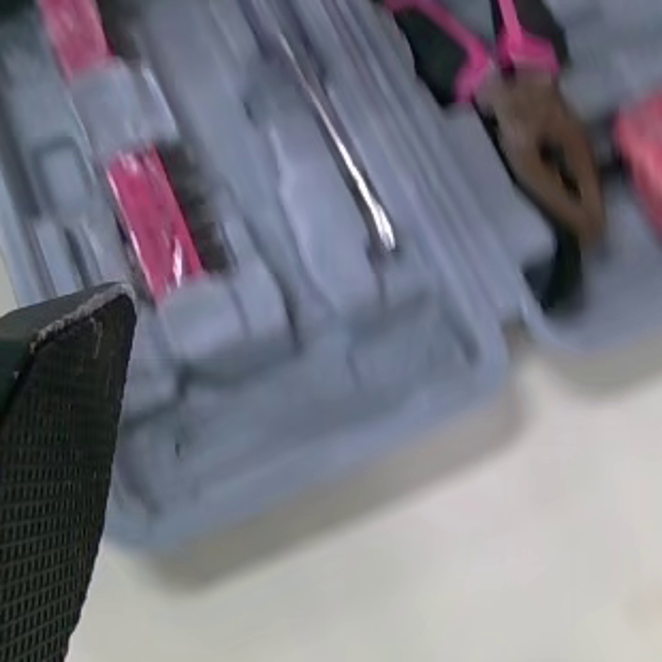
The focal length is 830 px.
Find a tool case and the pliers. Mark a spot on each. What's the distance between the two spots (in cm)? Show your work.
Tool case: pixel (282, 372), depth ≈ 23.4 cm
Pliers: pixel (505, 77), depth ≈ 26.2 cm
Offset across the image ≈ 11.2 cm
Depth offset = 26.2 - 23.4 = 2.8 cm
Total distance = √(offset across the image² + depth offset²) = √(11.2² + 2.8²) = 11.5 cm
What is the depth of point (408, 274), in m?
0.241
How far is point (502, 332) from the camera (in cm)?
24.0
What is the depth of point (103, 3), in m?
0.279
